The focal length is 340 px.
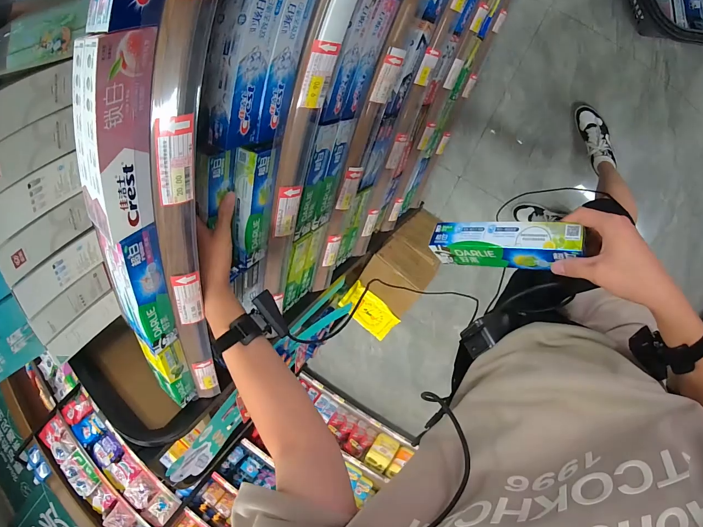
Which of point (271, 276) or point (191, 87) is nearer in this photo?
point (191, 87)

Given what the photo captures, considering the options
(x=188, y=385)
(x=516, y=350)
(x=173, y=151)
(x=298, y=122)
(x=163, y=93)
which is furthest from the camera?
(x=188, y=385)

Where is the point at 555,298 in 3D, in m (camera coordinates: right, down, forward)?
(0.337, 0.053, 0.486)

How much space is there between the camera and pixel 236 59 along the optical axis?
0.294 m

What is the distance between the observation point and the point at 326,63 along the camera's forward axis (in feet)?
1.225

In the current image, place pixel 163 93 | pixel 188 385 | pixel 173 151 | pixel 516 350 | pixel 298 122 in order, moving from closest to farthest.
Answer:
pixel 163 93
pixel 173 151
pixel 516 350
pixel 298 122
pixel 188 385

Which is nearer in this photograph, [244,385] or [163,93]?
[163,93]

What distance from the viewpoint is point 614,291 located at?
0.839ft

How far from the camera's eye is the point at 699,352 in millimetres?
197

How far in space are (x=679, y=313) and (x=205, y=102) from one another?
1.844ft

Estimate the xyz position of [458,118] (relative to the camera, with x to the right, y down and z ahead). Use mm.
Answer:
(388, -560, 1157)

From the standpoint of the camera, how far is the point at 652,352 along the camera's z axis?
25.0 cm

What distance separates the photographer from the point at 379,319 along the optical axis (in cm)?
120.3

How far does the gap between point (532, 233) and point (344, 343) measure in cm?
185.5

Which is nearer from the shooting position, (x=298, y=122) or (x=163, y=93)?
(x=163, y=93)

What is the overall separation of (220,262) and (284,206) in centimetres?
13.4

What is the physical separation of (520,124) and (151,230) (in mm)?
1176

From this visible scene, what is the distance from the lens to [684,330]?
0.204 metres

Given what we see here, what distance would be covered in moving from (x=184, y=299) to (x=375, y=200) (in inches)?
23.77

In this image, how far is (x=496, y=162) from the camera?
45.60 inches

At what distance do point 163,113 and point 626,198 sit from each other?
91.6 cm

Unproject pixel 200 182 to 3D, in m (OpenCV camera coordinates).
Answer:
(-0.203, -0.110, 0.414)

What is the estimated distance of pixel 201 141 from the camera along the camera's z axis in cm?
37.9
